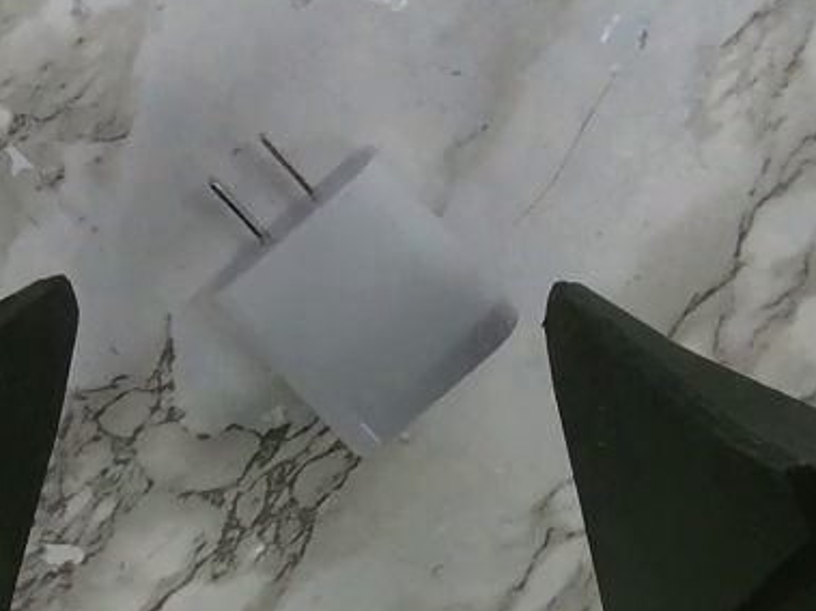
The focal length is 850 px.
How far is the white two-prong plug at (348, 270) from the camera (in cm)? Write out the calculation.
Physical size ~ 4.1 cm
Opposite edges: (259, 353), (420, 204)
Size in the image = sqrt((420 - 259)**2 + (353 - 204)**2) = 219 px
Depth = focal length * physical size / size in the image = 850 * 4.1 / 219 = 15.9 cm
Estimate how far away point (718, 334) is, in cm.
18.9
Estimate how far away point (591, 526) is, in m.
0.124
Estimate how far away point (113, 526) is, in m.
0.183
